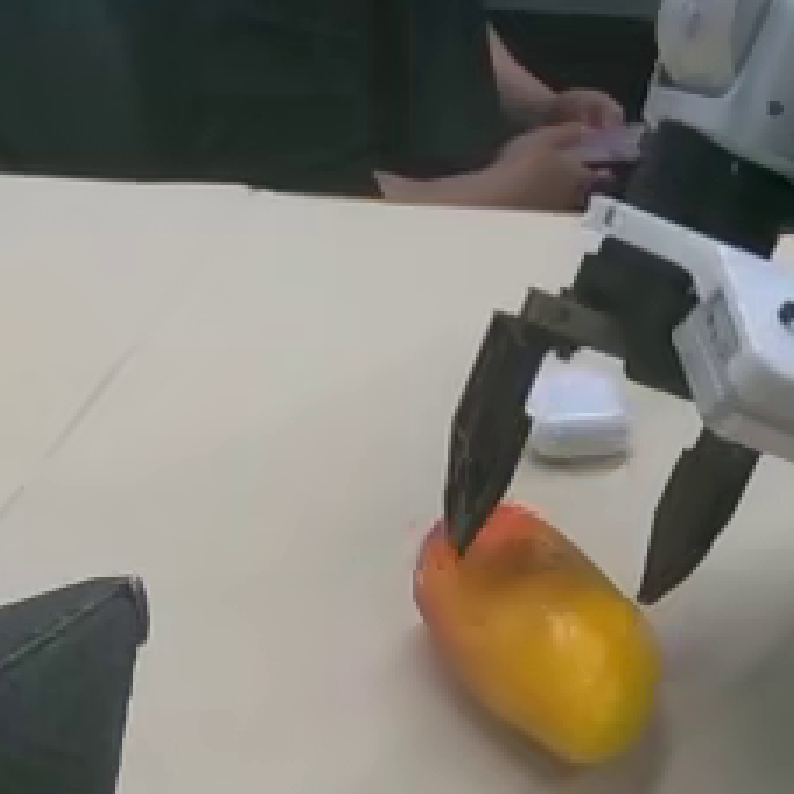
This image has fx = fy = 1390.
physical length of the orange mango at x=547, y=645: 9.2 cm
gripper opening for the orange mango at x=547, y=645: 5.4 cm
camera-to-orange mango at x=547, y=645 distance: 40.3 cm
